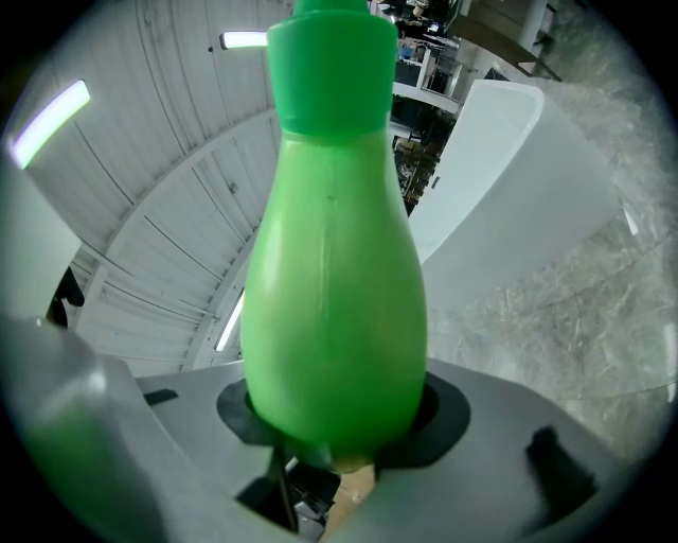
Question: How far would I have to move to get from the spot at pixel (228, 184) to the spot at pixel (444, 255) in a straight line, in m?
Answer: 2.618m

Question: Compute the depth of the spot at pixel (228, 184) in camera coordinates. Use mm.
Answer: 1799mm

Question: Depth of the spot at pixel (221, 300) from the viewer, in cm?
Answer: 212.4cm

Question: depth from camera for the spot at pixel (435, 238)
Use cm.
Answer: 134.4cm

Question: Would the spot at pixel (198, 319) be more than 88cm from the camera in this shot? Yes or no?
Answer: yes

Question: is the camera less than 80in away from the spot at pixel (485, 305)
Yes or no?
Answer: yes

